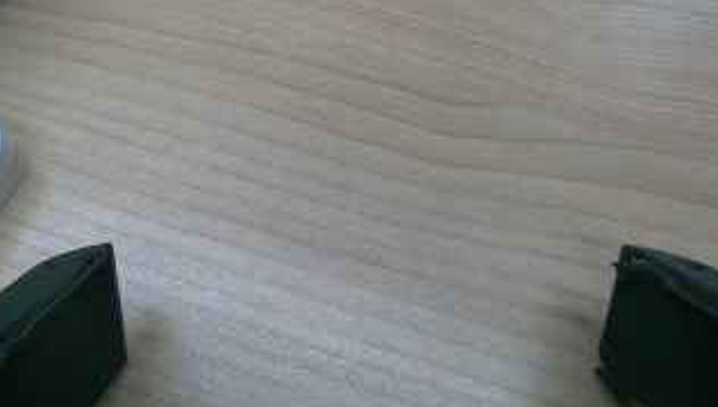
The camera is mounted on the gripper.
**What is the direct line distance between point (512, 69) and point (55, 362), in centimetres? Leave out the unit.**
12.1

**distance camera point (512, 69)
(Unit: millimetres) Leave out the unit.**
133

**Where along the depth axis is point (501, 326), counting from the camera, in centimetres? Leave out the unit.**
9.9

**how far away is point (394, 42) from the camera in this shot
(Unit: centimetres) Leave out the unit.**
13.6

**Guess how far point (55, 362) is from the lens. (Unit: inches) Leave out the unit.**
2.4

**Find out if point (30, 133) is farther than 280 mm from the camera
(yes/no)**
No

